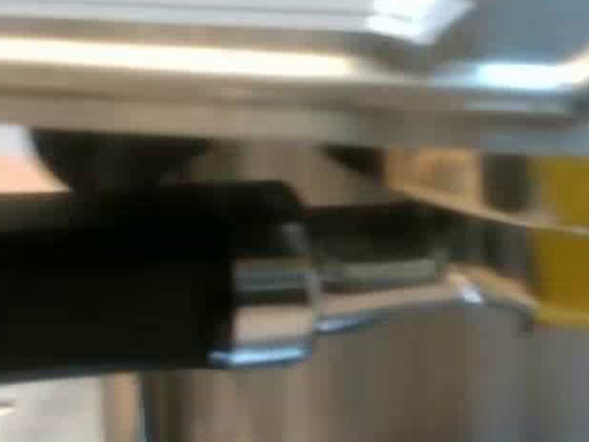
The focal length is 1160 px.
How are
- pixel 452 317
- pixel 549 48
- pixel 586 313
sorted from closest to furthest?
1. pixel 549 48
2. pixel 586 313
3. pixel 452 317

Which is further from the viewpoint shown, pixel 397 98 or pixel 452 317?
pixel 452 317

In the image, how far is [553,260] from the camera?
157mm

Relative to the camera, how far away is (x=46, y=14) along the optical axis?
0.116m

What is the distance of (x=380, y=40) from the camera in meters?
0.111

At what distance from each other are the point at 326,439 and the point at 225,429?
0.078ft

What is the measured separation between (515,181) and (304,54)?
3.4 cm

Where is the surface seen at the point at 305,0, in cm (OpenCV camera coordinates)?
(0.1, -2.0, 11.1)

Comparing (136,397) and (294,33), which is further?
(136,397)

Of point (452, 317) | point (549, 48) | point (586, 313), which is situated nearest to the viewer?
point (549, 48)

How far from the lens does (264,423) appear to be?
27.1 cm

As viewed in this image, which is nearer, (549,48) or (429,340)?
(549,48)

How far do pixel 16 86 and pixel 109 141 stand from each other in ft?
0.378

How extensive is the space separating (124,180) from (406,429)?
8.6 centimetres

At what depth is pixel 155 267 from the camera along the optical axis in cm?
17.7

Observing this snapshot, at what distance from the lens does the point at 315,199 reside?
9.59 inches

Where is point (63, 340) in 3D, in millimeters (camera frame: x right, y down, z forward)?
(-34, 18, 177)

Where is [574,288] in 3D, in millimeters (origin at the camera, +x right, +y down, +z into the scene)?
(39, 9, 158)

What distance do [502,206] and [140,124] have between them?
4.4cm

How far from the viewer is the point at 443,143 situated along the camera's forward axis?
0.116 metres

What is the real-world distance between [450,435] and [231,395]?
0.051 m

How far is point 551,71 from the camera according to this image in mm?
110

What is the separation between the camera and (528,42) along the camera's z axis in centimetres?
10.9
